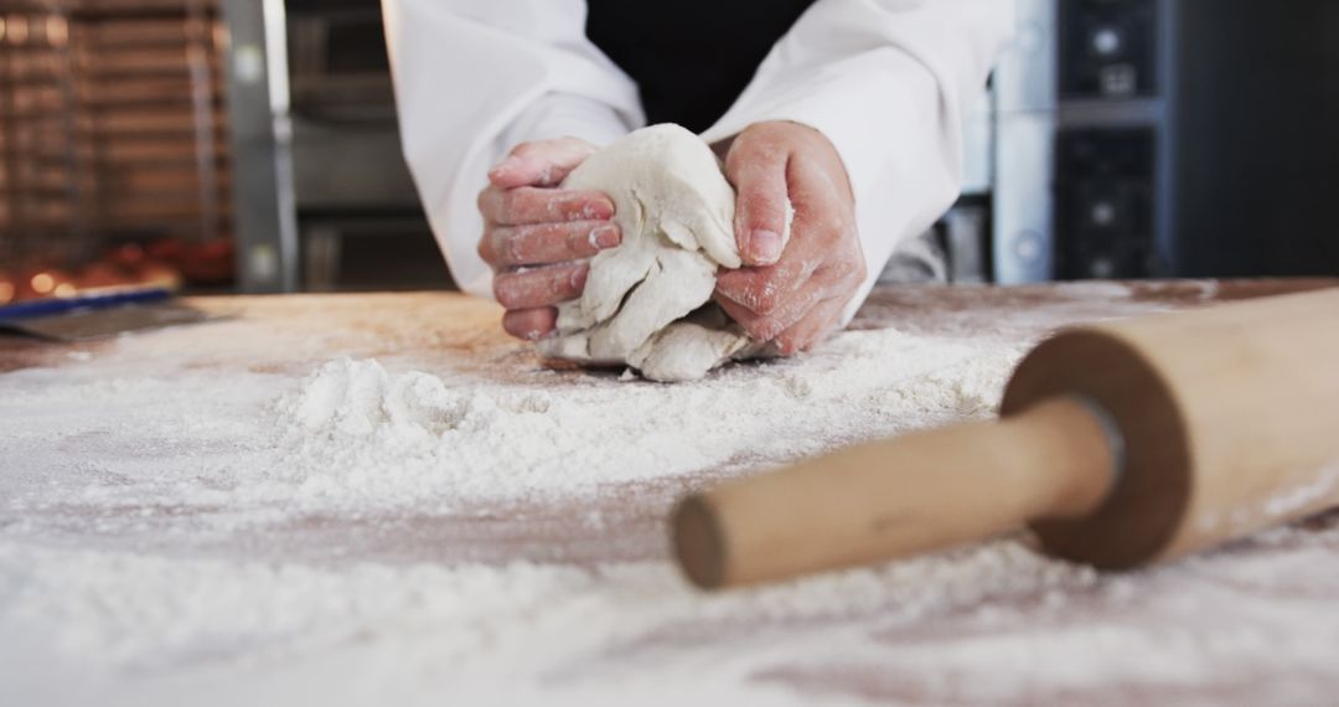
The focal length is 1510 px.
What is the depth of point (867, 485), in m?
0.543
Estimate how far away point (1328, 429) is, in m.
0.583
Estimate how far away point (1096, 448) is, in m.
0.562
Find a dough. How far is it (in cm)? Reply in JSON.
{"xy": [657, 259], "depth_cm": 88.6}
